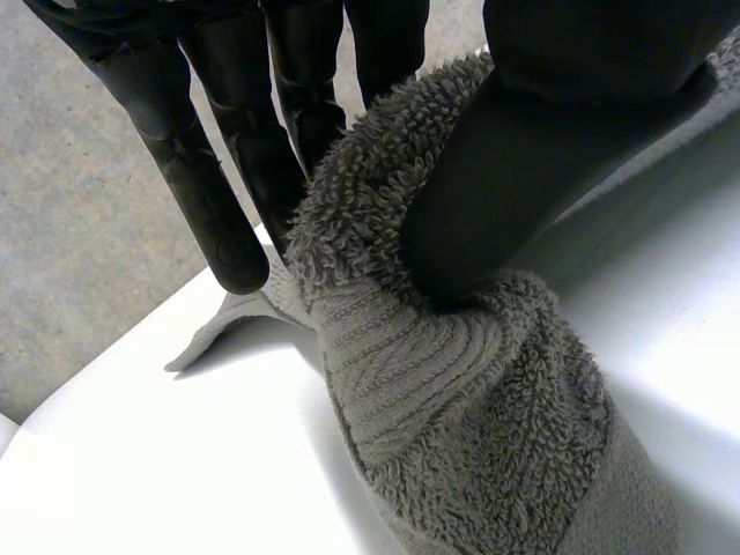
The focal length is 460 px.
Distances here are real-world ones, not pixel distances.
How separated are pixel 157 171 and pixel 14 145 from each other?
0.155 meters

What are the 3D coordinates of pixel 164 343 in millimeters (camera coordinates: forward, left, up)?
(498, 227, -69)

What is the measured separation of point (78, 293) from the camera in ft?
1.944

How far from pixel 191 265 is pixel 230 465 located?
42.9cm

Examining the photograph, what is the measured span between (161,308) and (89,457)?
0.259 metres

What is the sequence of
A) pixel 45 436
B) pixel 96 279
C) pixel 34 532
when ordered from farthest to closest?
pixel 96 279 > pixel 45 436 > pixel 34 532

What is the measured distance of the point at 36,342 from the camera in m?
0.587

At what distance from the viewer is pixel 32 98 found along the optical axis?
1.742 feet

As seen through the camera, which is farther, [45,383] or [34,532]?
[45,383]

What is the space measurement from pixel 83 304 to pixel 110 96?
0.887 ft

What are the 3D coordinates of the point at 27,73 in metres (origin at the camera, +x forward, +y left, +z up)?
(0.524, 0.400, 0.242)

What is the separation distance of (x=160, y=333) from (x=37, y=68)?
341 mm

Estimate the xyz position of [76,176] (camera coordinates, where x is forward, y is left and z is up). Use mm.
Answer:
(564, 369, 132)

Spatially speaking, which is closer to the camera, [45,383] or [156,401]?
[156,401]

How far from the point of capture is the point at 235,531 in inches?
8.97

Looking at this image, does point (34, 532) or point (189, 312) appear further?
point (189, 312)

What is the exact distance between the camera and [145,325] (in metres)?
0.598

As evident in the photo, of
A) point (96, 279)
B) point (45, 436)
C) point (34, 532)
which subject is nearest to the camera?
point (34, 532)

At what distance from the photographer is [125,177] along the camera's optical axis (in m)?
0.585

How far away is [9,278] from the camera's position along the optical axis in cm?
56.0

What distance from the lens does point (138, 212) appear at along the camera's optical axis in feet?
1.967

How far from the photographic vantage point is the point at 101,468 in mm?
361

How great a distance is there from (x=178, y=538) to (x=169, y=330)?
0.319 meters
